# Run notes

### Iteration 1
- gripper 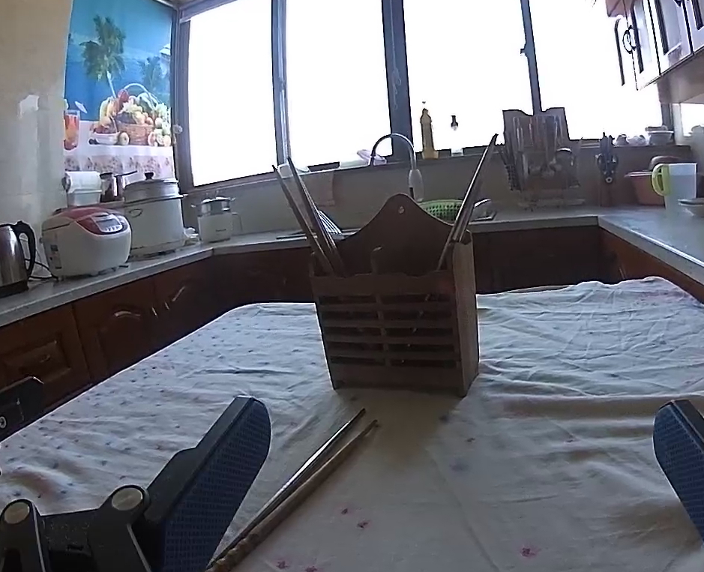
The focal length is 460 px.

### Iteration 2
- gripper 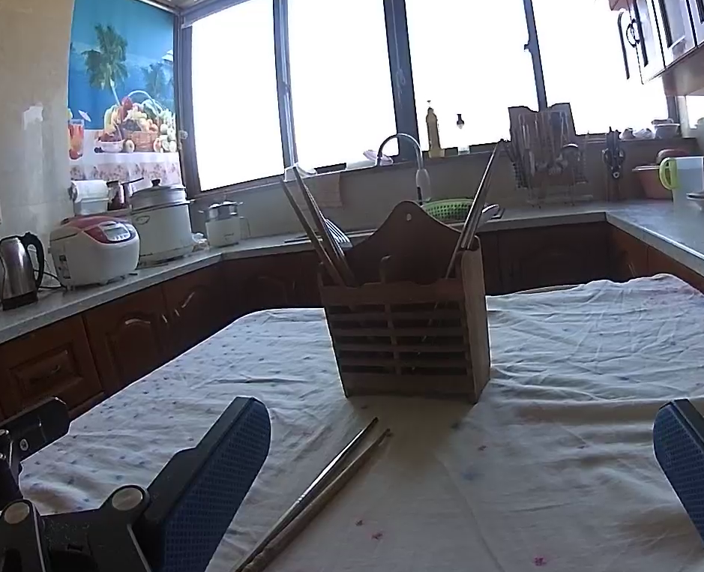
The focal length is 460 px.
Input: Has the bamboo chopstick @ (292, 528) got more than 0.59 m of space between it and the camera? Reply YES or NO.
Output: NO.
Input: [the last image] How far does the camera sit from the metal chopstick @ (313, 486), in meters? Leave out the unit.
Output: 0.31
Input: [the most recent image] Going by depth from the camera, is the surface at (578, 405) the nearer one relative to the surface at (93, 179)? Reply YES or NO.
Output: YES.
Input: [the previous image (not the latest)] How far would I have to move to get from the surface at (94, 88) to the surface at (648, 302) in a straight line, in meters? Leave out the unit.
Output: 2.38
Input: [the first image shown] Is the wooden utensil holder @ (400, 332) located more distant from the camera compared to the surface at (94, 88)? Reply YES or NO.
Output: NO.
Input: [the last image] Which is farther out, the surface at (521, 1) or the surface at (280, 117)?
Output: surface at (280, 117)
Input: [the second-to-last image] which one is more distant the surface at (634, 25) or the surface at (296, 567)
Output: surface at (634, 25)
